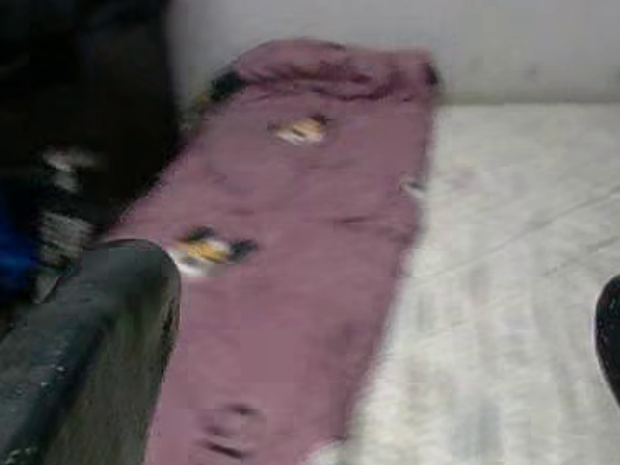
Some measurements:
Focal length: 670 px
(1) Would you say the spot at (404, 216) or the spot at (129, 404) is farther from the camera?
Solution: spot at (404, 216)
(2) Compute the depth of the spot at (541, 289) in camera coordinates. (Unit: inches) Leave out the unit.
Solution: 30.7
(3) How far is the spot at (248, 190) from me, looking through this camera? (Unit: inches) Leave out the unit.
Solution: 41.4
